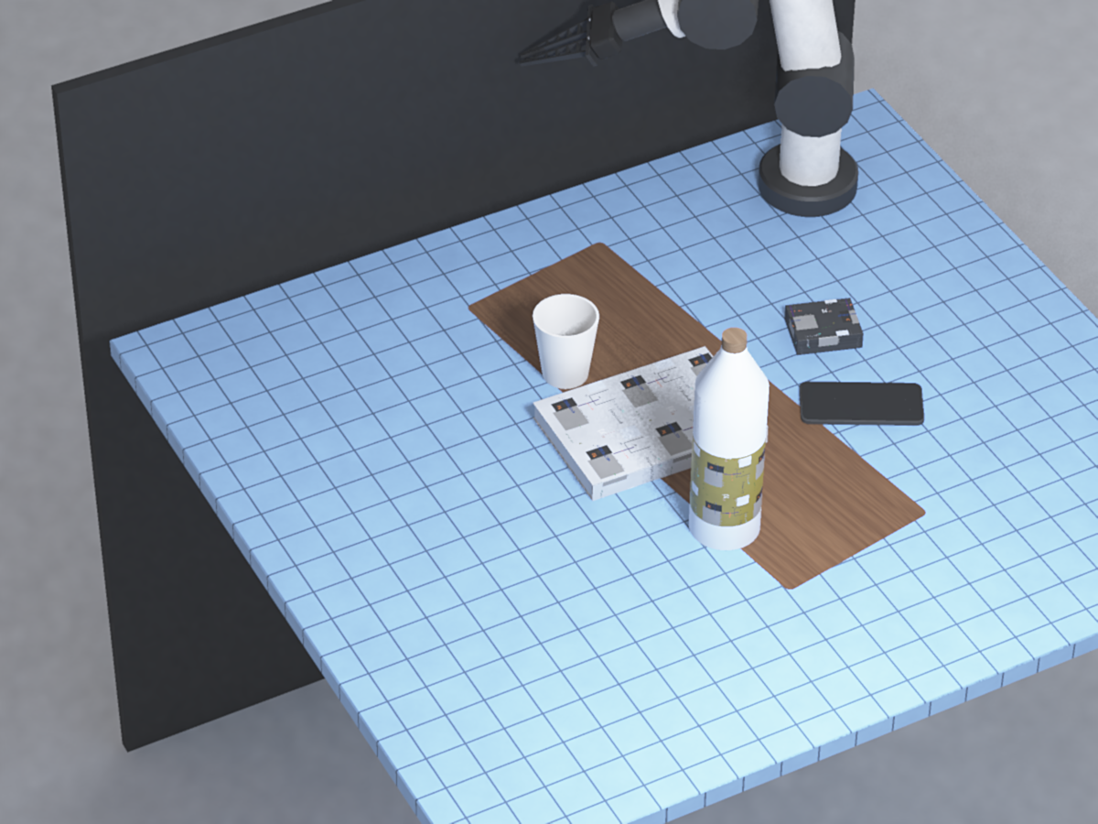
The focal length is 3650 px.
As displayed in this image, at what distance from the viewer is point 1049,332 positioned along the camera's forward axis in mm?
4766

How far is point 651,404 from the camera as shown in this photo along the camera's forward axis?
4619 mm

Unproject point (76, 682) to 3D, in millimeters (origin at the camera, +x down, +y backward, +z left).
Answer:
(406, -5480, 710)

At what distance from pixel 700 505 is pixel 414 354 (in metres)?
0.500

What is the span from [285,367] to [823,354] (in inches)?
27.47

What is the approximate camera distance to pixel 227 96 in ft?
15.386

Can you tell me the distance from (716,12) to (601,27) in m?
0.176

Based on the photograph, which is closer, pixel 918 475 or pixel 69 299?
pixel 918 475

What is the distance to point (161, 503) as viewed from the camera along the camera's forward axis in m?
5.089

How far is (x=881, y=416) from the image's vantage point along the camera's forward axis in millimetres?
4632

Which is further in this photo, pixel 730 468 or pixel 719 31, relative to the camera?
pixel 719 31

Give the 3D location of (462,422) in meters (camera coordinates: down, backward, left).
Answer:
(0.013, -4.632, 0.110)

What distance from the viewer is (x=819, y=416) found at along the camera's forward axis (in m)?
4.632

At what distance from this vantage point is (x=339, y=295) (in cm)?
481.2

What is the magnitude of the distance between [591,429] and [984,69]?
2.253 m

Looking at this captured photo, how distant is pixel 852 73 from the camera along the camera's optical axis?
4.853 m

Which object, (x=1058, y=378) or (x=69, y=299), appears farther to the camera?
(x=69, y=299)

